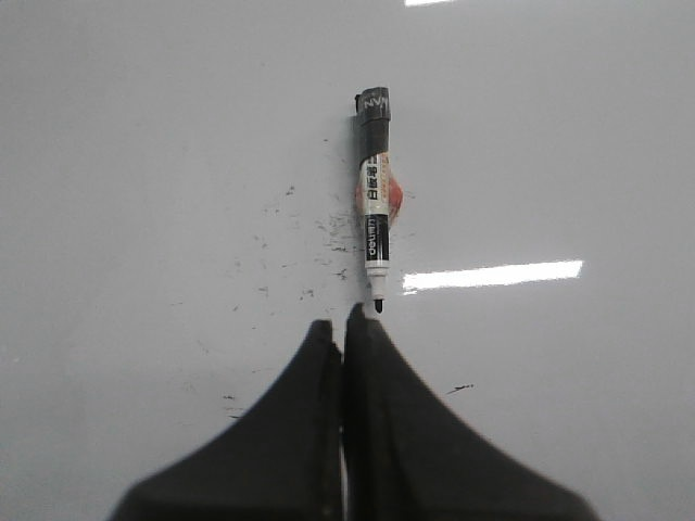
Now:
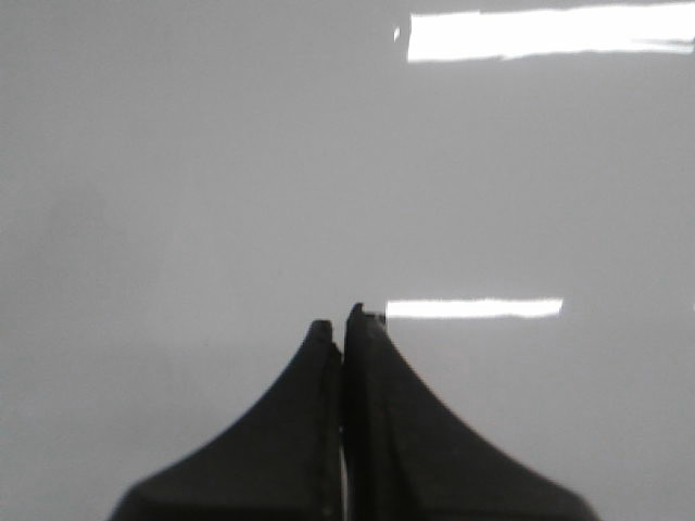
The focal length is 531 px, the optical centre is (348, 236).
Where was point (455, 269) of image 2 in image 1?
[465, 41]
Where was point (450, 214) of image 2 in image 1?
out of view
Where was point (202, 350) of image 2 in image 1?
[177, 148]
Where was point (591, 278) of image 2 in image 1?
[625, 38]
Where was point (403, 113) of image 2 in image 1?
out of view
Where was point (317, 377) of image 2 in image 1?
on the gripper
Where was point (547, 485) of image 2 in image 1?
on the gripper
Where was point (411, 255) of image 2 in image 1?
[412, 29]
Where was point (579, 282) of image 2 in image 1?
[611, 44]
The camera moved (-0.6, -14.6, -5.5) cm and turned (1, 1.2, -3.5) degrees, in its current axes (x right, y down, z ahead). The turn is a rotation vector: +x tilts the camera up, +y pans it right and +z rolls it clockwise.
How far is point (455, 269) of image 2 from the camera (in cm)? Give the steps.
Match in image 1: (465, 41)
Lens distortion: small
Without the rotation = (465, 41) rotated by (-1, -1.2, 3.5) degrees = (464, 59)
Disparity in y = 59 - 269 = -210 px
Pixels from centre = 59 - 236 = -177 px
Depth = (focal length * move down - pixels from centre * move ahead) / disparity = (531 * (-14.6) - (-177) * (-5.5)) / (-210) = (-7752.6 - 973.5) / (-210) = -8726.1 / (-210) = 41.6 cm
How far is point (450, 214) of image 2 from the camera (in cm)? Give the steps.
Match in image 1: out of view, so can't triangulate
Estimated depth ~ 42.4 cm
